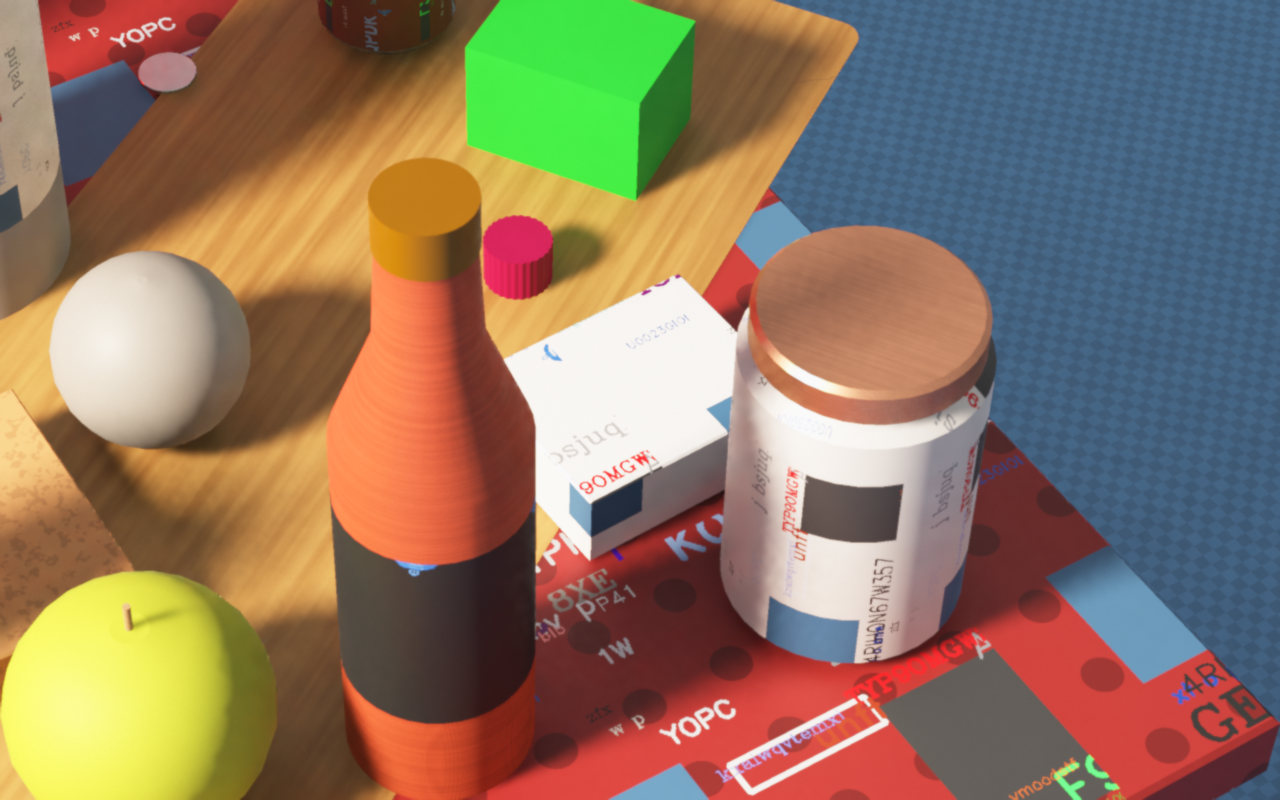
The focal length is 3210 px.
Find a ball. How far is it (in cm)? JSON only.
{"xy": [150, 350], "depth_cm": 104.6}
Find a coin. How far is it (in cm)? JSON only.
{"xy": [167, 73], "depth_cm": 122.1}
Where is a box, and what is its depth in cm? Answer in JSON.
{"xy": [630, 414], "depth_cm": 107.1}
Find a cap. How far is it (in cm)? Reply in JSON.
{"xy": [517, 257], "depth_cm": 113.6}
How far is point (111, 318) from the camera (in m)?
1.049
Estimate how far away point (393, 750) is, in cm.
98.4
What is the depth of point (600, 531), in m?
1.058
